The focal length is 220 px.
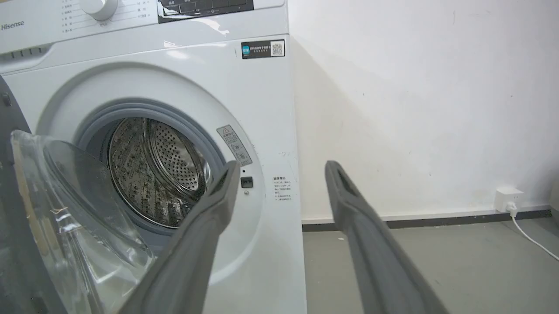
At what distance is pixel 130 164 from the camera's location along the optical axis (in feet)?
2.144

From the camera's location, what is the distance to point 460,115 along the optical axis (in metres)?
0.811

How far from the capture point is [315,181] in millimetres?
909

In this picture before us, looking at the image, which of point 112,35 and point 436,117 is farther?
point 436,117

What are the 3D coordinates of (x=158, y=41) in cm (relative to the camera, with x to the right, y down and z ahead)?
(-19.4, -18.5, 34.0)

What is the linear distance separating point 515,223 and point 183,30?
141.5 cm

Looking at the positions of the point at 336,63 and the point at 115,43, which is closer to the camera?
the point at 115,43

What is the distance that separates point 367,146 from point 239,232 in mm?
638

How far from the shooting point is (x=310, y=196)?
36.54 inches

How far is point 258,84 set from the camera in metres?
0.339

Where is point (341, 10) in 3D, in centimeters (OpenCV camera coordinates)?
(21.8, -50.3, 72.5)

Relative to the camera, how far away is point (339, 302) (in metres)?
0.661

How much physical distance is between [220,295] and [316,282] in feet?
1.291

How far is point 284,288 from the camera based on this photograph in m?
0.454

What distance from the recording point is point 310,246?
2.954ft

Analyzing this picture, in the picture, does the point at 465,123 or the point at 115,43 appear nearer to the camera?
the point at 115,43

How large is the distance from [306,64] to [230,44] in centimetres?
51.4

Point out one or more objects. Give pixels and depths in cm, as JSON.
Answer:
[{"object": "wall socket", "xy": [507, 198], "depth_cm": 88.0}, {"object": "drum", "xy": [153, 170], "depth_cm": 73.6}]
